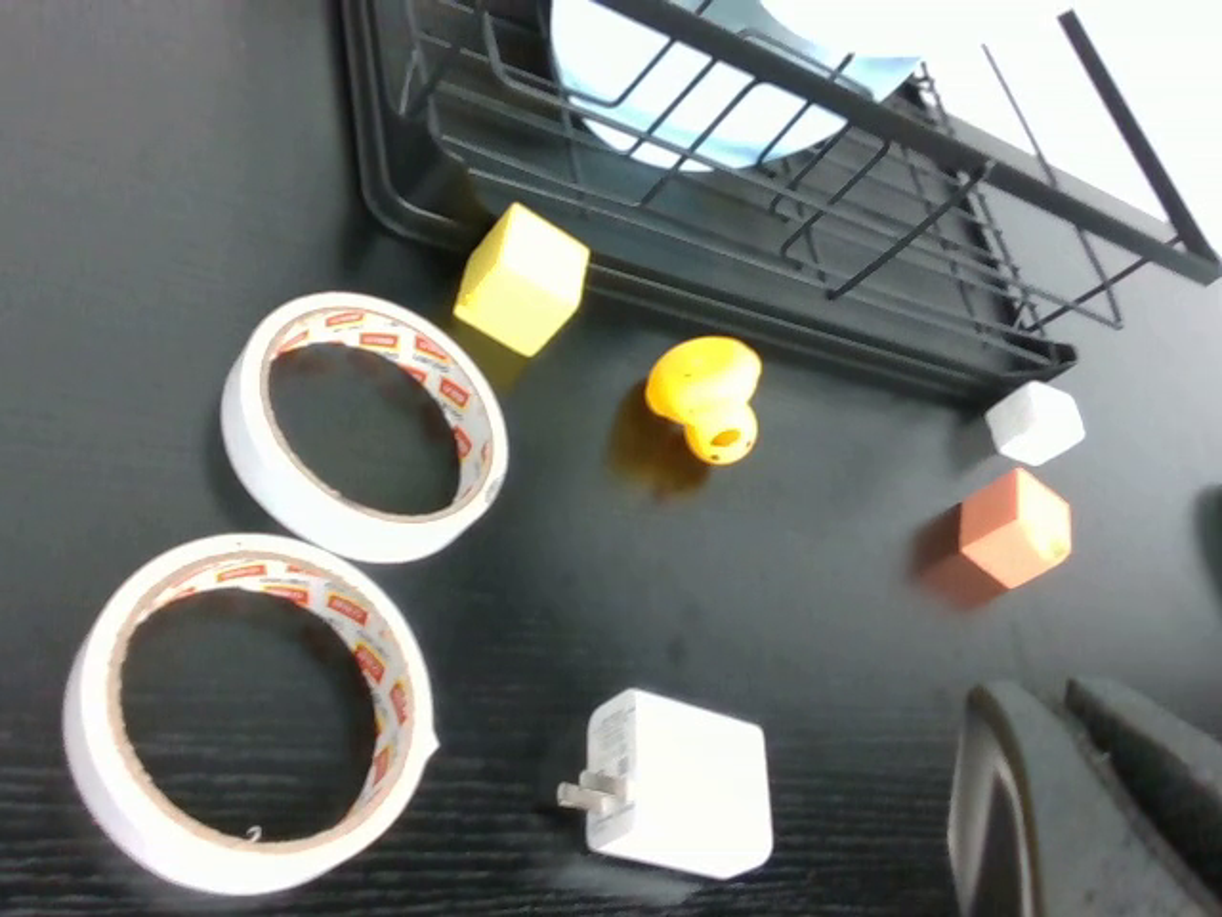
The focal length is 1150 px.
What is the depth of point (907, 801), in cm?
46.7
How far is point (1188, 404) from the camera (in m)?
0.875
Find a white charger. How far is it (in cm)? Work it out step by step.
Location: (678, 784)
Edges: (586, 762), (770, 813)
Span in pixels = √((770 − 586)² + (813 − 762)²) = 191 px
True span ≈ 6.2 cm
Distance from the camera = focal length × true span ÷ span in pixels = 1150 × 6.2 ÷ 191 = 37.3 cm
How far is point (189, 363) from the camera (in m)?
0.375
